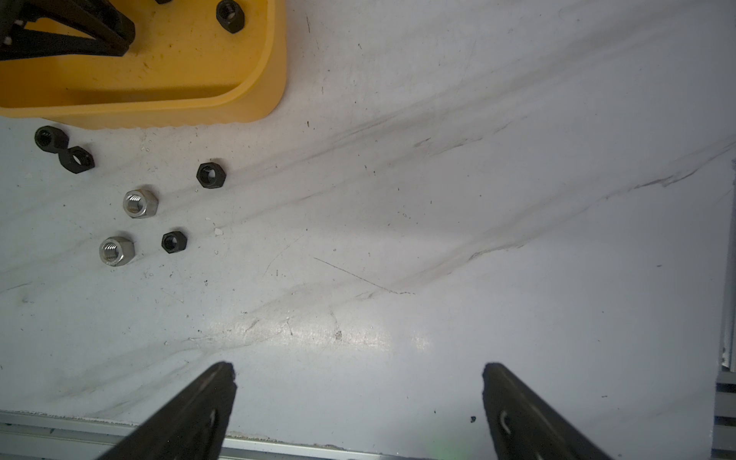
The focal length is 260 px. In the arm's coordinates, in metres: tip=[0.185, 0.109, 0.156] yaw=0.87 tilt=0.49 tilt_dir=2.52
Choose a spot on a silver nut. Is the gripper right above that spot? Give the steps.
Silver nut: pixel (139, 202)
Where the gripper would land: (366, 292)
Error right in the image ≈ -0.220 m
Error up in the image ≈ 0.078 m
Image right, in the arm's axes = (cos(yaw), sin(yaw)) = (cos(0.87), sin(0.87)) = (0.645, 0.764)
Image up, in the arm's axes = (-sin(yaw), cos(yaw)) = (-0.764, 0.645)
Move = error right × image right + error up × image up = -0.220 × (0.645, 0.764) + 0.078 × (-0.764, 0.645) = (-0.201, -0.118) m
Target = tip + move = (0.185, 0.109) + (-0.201, -0.118) = (-0.016, -0.009) m
Distance to move = √((-0.201)² + (-0.118)²) = 0.233 m
Lined up (within 0.02 m)? 0.233 ≥ 0.02, so no
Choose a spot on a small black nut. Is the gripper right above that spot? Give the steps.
Small black nut: pixel (231, 16)
Where the gripper would land: (366, 292)
Error right in the image ≈ -0.127 m
Error up in the image ≈ 0.237 m
Image right, in the arm's axes = (cos(yaw), sin(yaw)) = (cos(0.87), sin(0.87)) = (0.645, 0.764)
Image up, in the arm's axes = (-sin(yaw), cos(yaw)) = (-0.764, 0.645)
Move = error right × image right + error up × image up = -0.127 × (0.645, 0.764) + 0.237 × (-0.764, 0.645) = (-0.263, 0.056) m
Target = tip + move = (0.185, 0.109) + (-0.263, 0.056) = (-0.078, 0.165) m
Distance to move = √((-0.263)² + 0.056²) = 0.269 m
Lined up (within 0.02 m)? 0.269 ≥ 0.02, so no
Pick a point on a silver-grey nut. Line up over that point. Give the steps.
Silver-grey nut: pixel (116, 248)
Where the gripper would land: (366, 292)
Error right in the image ≈ -0.244 m
Error up in the image ≈ 0.036 m
Image right, in the arm's axes = (cos(yaw), sin(yaw)) = (cos(0.87), sin(0.87)) = (0.645, 0.764)
Image up, in the arm's axes = (-sin(yaw), cos(yaw)) = (-0.764, 0.645)
Move = error right × image right + error up × image up = -0.244 × (0.645, 0.764) + 0.036 × (-0.764, 0.645) = (-0.185, -0.163) m
Target = tip + move = (0.185, 0.109) + (-0.185, -0.163) = (0.000, -0.054) m
Distance to move = √((-0.185)² + (-0.163)²) = 0.247 m
Lined up to begin with (within 0.02 m)? 0.247 ≥ 0.02, so no
